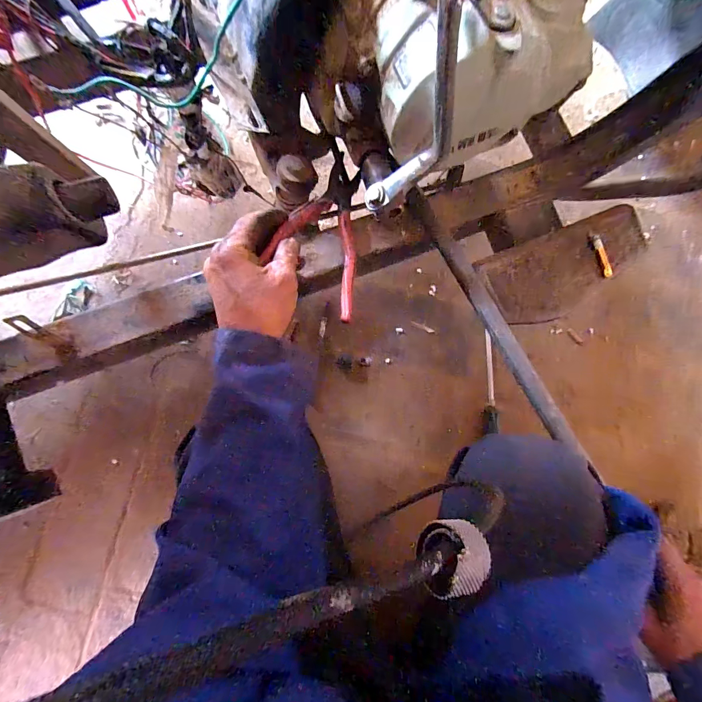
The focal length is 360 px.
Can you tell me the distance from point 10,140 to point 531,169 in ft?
1.773

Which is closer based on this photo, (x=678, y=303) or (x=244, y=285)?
(x=244, y=285)

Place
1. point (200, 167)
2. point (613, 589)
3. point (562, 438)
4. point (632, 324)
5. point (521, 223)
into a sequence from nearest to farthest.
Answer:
point (613, 589) → point (562, 438) → point (521, 223) → point (200, 167) → point (632, 324)

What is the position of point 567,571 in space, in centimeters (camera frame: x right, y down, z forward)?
(17.3, 17.6, 28.5)

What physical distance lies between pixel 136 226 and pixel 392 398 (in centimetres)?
55.8

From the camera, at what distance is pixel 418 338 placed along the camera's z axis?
0.659 meters

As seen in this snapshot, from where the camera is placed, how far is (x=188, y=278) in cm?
38.1

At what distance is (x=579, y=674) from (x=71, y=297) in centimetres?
78.9

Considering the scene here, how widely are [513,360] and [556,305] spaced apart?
3.71 inches

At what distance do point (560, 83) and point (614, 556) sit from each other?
406mm

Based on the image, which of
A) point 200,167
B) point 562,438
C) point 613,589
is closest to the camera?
point 613,589

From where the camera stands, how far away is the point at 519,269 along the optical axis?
0.399 metres

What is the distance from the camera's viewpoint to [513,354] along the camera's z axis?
0.365 metres

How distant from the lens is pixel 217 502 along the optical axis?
26.4 cm

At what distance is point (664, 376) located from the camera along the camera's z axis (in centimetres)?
69.7

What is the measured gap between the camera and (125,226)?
2.091 feet

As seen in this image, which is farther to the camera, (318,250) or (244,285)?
(318,250)

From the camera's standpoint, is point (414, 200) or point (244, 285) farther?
point (414, 200)

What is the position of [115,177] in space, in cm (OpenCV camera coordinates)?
(-41.4, -30.4, 62.7)

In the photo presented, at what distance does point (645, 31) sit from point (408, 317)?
0.540m

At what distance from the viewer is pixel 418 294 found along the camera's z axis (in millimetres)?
674

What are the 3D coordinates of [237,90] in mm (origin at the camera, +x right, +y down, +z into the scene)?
(-103, -236, 325)

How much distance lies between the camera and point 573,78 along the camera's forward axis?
326 millimetres
